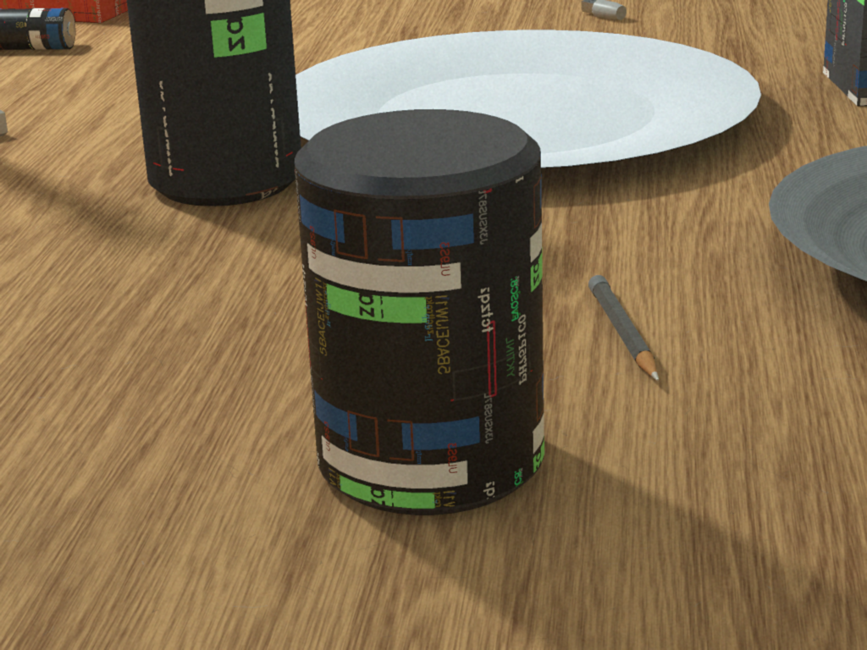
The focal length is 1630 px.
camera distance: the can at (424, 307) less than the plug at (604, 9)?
yep
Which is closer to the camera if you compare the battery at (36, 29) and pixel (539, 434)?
pixel (539, 434)
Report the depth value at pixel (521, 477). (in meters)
0.507
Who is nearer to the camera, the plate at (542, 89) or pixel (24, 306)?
pixel (24, 306)
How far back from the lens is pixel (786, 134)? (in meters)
0.832
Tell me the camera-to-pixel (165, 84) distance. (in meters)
0.740
